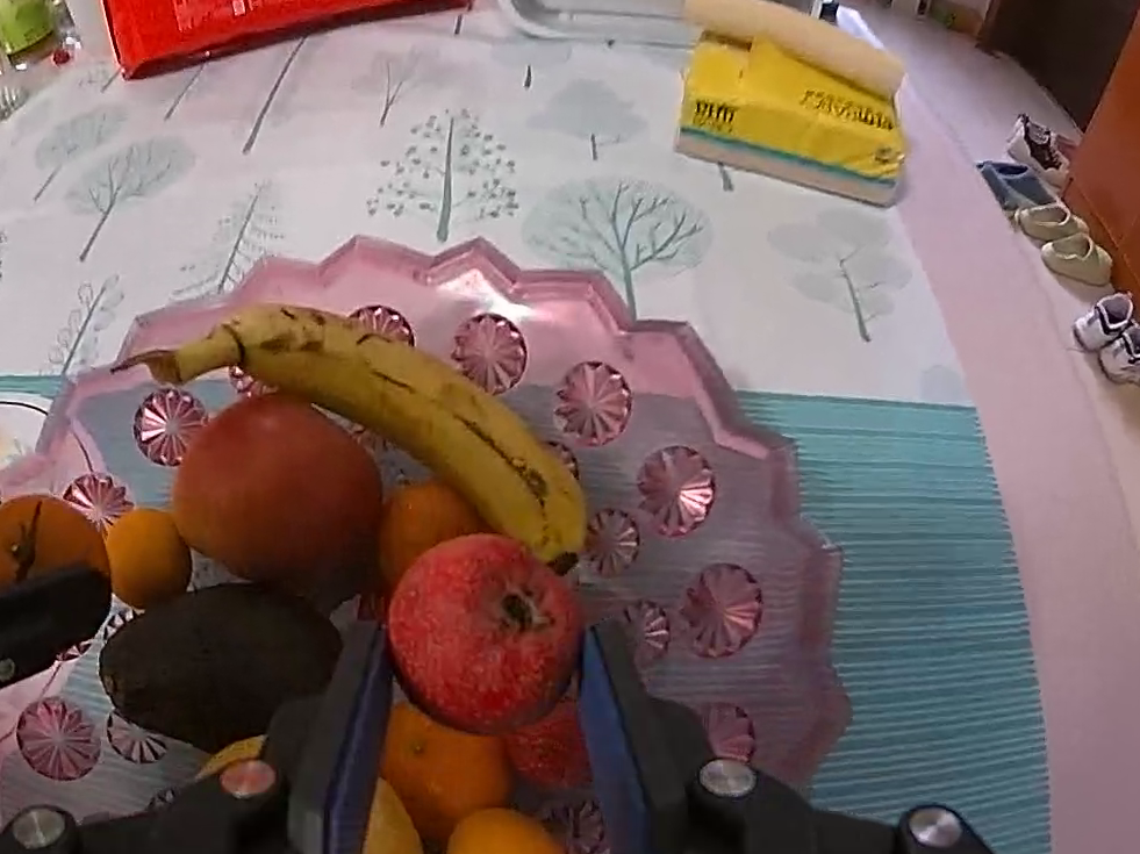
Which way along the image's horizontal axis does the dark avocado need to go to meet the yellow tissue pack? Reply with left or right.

right

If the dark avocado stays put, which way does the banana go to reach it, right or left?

left

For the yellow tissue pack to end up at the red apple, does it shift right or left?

left

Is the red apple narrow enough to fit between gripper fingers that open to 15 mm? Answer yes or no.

no

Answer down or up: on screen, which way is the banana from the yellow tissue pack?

down

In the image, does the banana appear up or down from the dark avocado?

up

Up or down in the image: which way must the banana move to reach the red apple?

down

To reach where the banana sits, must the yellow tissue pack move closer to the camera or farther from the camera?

closer

